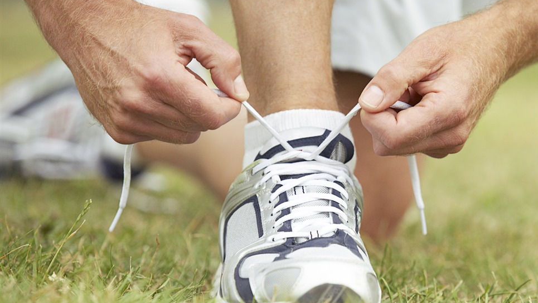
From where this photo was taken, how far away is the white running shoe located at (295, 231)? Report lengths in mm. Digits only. 765
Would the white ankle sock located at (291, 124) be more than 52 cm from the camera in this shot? yes
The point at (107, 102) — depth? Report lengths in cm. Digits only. 75.9
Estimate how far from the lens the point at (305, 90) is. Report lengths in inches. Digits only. 32.5
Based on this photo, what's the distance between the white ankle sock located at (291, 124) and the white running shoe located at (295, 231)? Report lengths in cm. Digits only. 9.2
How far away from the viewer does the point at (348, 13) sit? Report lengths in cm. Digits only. 111.4
